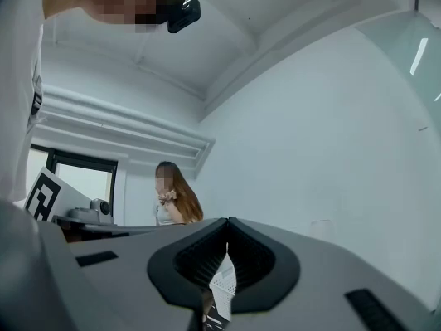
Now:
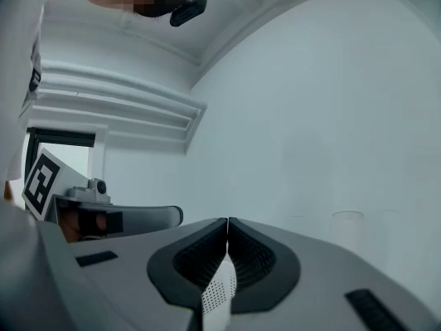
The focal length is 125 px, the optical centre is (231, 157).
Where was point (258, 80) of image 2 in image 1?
[258, 124]
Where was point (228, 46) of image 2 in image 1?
[231, 87]
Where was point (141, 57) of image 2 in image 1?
[155, 93]
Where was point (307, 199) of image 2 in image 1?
[297, 215]
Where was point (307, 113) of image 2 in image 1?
[294, 153]
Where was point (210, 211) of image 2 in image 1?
hidden
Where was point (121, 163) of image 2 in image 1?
[140, 189]
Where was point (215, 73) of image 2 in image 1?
[222, 113]
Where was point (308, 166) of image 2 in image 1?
[296, 191]
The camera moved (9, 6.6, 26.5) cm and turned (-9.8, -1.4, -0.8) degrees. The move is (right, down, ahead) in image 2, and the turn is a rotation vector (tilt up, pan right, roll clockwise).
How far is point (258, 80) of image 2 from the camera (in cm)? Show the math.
Same point in image 1: (258, 124)
Lens distortion: too large to triangulate
Estimated depth: about 82.7 cm
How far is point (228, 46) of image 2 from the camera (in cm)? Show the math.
Same point in image 1: (231, 87)
Lens distortion: too large to triangulate
Estimated depth: about 130.8 cm
